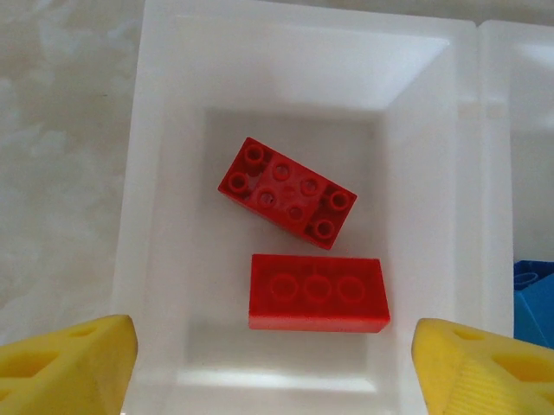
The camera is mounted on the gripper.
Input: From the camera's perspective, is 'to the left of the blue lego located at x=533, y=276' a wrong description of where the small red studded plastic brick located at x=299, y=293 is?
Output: No.
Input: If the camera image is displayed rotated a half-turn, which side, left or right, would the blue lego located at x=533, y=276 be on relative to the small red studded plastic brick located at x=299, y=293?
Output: Left.
